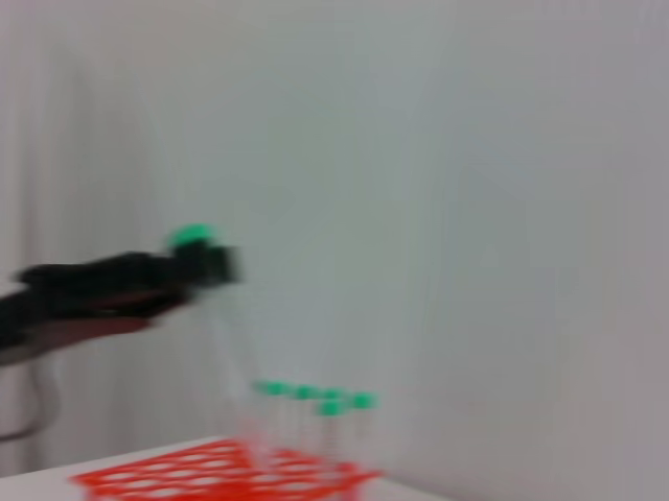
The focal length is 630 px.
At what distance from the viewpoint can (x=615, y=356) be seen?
0.480 meters

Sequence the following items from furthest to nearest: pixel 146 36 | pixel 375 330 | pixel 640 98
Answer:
pixel 146 36
pixel 375 330
pixel 640 98

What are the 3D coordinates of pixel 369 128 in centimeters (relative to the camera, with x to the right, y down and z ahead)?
(2.8, -12.6, 64.7)

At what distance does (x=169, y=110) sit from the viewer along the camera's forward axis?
0.894 meters

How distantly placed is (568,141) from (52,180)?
933 mm

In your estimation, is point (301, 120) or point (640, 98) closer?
point (640, 98)

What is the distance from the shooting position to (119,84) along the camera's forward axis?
986mm

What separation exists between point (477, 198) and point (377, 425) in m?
0.247

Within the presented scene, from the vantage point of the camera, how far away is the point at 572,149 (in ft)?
1.641

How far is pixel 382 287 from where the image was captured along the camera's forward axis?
635 mm

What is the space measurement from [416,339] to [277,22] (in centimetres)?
40.7

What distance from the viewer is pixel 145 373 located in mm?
933

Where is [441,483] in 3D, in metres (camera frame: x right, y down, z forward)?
(0.091, 0.211, 0.580)

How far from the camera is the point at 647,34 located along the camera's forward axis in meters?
0.462

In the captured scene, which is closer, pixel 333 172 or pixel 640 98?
pixel 640 98

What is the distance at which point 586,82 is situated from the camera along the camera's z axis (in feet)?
1.616

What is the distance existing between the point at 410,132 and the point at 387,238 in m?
0.107

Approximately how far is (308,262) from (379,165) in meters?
0.142

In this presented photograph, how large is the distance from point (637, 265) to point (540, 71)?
0.174 m

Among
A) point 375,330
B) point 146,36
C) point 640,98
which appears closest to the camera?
point 640,98

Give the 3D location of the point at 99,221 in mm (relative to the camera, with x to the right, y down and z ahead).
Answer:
(-386, -48, 1017)

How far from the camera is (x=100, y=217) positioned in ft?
3.331
